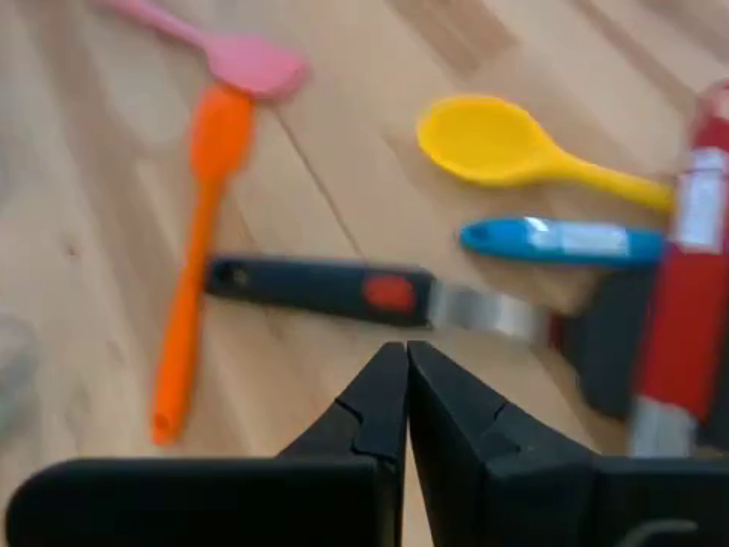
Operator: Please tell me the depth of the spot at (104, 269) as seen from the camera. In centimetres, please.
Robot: Somewhere near 27.9 centimetres.
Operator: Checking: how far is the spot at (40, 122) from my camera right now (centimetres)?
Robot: Somewhere near 33.1 centimetres.
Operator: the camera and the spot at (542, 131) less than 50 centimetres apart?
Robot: Yep
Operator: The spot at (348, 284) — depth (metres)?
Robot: 0.215 metres.
